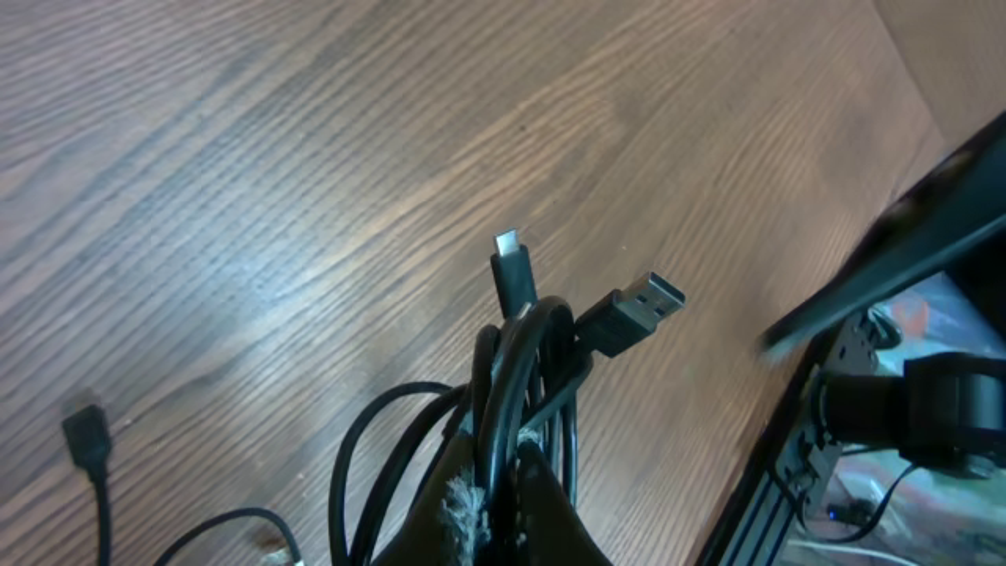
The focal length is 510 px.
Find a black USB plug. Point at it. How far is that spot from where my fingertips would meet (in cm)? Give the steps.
Where the fingertips would meet: pixel (499, 464), depth ≈ 9.5 cm
Black USB plug: pixel (620, 321), depth ≈ 12.7 cm
Forward = object depth − fingertip depth = 12.7 − 9.5 = 3.2 cm
Right of the fingertips ≈ 3.0 cm
Down from the fingertips ≈ -2.4 cm
Straight-line distance = √(forward² + right² + down²) = √(3.2² + 3.0² + (-2.4)²) = 5.0 cm
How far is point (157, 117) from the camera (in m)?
0.27
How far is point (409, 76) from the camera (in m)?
0.34
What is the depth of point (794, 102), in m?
0.57
